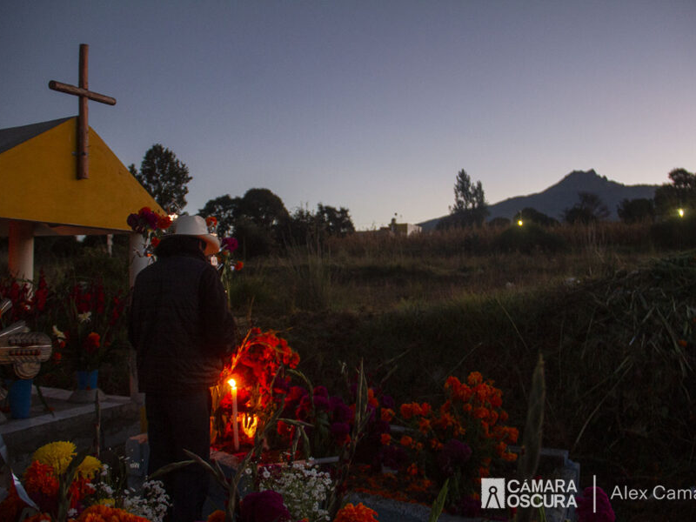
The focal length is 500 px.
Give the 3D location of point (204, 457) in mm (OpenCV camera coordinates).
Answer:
(-868, 1191, 3014)

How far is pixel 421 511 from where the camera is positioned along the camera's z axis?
109 inches

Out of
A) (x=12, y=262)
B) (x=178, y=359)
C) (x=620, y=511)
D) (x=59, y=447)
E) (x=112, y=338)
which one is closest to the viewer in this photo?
(x=59, y=447)

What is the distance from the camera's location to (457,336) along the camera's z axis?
17.8 feet

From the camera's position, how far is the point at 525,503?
495 millimetres

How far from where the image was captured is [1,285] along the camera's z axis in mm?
5253

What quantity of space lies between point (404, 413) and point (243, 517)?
2554 millimetres

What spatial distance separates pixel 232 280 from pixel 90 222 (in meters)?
2.64

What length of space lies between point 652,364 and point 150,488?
14.3 feet

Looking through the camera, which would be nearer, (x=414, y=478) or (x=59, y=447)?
(x=59, y=447)

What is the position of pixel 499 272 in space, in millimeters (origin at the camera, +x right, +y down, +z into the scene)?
(2765, 215, 9004)

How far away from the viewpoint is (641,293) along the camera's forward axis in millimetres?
4734

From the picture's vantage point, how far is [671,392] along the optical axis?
4.21m

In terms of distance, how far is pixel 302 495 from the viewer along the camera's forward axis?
1117mm

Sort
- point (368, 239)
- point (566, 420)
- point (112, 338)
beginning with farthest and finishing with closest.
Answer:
point (368, 239)
point (112, 338)
point (566, 420)

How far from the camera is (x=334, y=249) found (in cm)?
1276

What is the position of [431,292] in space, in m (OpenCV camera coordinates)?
(1.28, 0.48, 7.52)

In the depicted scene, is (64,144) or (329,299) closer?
(64,144)

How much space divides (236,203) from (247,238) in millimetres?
15879

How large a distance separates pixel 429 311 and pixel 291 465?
15.4 feet

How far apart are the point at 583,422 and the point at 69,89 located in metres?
5.99

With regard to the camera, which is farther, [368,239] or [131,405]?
[368,239]

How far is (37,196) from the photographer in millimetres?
4972
